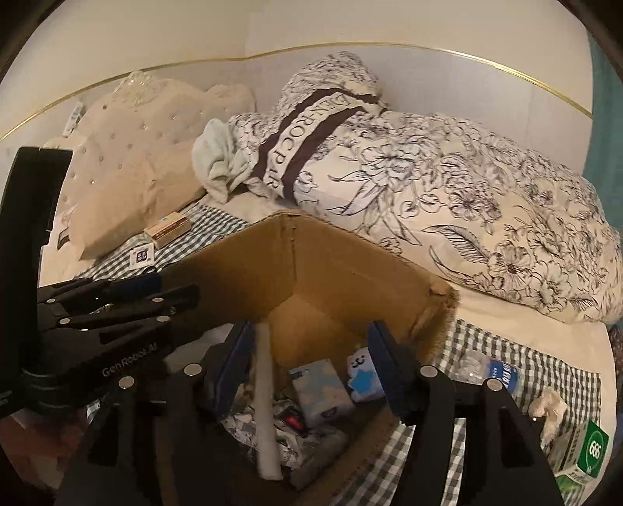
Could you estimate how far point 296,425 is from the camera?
210mm

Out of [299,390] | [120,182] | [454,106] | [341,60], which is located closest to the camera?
[299,390]

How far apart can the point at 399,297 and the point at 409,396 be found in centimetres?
18.1

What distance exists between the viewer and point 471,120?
0.48 m

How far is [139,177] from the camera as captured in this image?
0.55 meters

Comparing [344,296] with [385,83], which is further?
[385,83]

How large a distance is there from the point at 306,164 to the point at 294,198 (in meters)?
0.08

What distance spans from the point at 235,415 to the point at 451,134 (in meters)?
0.65

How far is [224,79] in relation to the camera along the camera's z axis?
1210 mm

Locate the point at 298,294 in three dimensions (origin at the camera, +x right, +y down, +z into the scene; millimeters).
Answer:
(-20, 51, 374)

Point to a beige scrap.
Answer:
[549, 405]

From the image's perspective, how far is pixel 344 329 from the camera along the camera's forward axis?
32.6cm

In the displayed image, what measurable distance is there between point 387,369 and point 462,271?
1.221ft

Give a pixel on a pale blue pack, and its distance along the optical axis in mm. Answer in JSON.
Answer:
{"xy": [319, 389], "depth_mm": 233}

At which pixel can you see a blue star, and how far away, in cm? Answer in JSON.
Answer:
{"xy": [360, 370], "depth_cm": 23.9}

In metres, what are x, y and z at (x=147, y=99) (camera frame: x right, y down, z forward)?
(-0.891, -0.886, 0.851)

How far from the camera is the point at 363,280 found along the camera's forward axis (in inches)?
10.39

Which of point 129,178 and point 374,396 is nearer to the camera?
point 374,396

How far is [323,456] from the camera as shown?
166 mm

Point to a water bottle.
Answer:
(491, 370)

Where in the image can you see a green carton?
(584, 452)

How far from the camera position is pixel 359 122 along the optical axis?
1.505 feet

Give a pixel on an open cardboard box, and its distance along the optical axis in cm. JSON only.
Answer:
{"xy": [331, 269], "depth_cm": 29.5}
